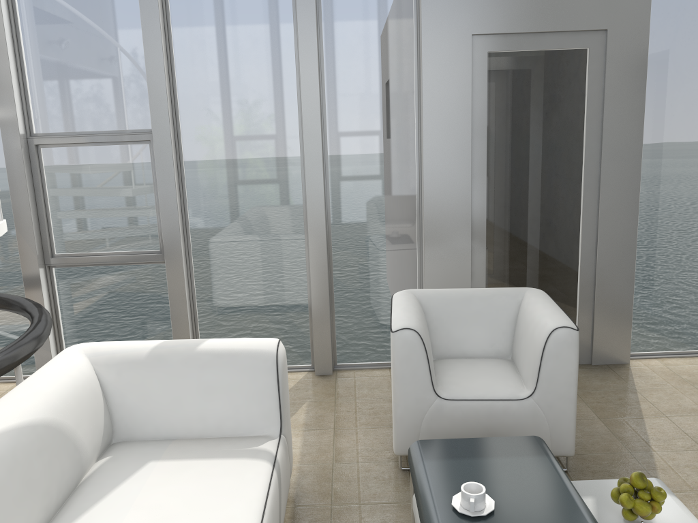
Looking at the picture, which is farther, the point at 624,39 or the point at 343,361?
the point at 343,361

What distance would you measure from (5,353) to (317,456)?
58.3 inches

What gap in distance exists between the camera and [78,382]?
7.45 feet

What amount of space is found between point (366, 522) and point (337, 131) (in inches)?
90.7

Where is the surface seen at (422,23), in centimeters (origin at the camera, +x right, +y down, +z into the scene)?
(43, -140, 355)

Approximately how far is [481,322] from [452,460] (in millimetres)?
1114

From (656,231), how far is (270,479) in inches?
120

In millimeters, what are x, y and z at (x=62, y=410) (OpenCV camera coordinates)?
(-996, 520, 2100)

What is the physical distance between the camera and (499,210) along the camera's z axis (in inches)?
150

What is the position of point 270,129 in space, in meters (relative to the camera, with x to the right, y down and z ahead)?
(-0.49, -0.82, 3.78)

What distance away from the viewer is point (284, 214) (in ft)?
12.8

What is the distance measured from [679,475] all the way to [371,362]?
1942 mm

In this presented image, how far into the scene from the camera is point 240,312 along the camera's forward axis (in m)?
4.02

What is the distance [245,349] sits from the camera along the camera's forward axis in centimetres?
249

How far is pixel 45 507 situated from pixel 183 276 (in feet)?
6.83

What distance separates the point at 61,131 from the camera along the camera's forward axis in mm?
3772

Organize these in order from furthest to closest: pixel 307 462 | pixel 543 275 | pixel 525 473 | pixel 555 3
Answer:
pixel 543 275 > pixel 555 3 > pixel 307 462 > pixel 525 473

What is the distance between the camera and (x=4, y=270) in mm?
3950

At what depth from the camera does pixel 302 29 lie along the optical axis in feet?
11.7

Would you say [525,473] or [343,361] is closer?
[525,473]

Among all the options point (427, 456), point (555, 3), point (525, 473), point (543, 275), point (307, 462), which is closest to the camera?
point (525, 473)

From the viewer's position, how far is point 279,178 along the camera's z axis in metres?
3.84

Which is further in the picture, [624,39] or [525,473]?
[624,39]
